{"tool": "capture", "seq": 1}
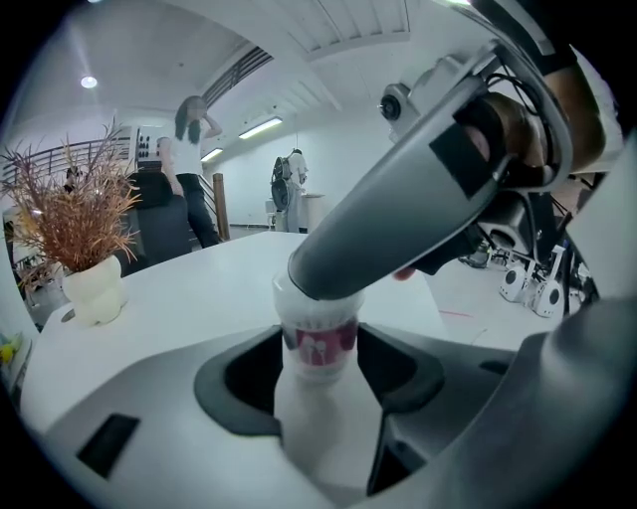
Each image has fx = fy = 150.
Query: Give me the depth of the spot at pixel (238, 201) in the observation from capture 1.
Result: The image puts the spot at pixel (238, 201) in the observation from capture 1 at a depth of 12.2 ft.
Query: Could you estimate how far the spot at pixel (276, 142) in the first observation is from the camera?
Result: The spot at pixel (276, 142) in the first observation is at a depth of 9.1 ft.
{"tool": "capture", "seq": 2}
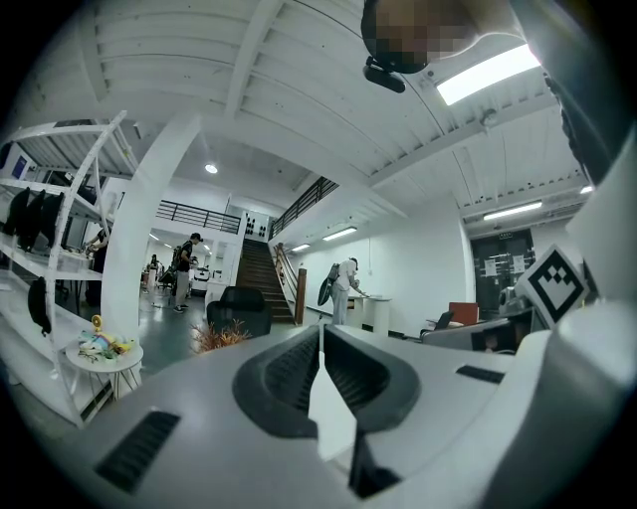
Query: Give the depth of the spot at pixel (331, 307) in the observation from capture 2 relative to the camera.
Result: The estimated depth of the spot at pixel (331, 307) in the observation from capture 2 from the camera is 13.0 ft.
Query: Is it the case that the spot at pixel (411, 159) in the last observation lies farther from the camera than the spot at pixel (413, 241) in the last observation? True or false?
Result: False.
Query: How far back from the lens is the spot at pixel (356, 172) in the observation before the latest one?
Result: The spot at pixel (356, 172) in the observation before the latest one lies at roughly 7.7 ft from the camera.
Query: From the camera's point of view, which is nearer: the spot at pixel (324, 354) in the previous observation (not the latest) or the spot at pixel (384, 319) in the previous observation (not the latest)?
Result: The spot at pixel (324, 354) in the previous observation (not the latest) and the spot at pixel (384, 319) in the previous observation (not the latest) differ in depth, and the closer of them is the spot at pixel (324, 354) in the previous observation (not the latest).
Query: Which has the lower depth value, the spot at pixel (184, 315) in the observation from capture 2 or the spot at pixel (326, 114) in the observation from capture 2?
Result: Measured from the camera, the closer of the spot at pixel (184, 315) in the observation from capture 2 and the spot at pixel (326, 114) in the observation from capture 2 is the spot at pixel (326, 114) in the observation from capture 2.
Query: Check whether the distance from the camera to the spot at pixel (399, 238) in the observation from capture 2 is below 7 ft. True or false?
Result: False.
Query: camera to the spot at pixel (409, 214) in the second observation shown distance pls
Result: The spot at pixel (409, 214) in the second observation shown sits 8.8 ft from the camera.
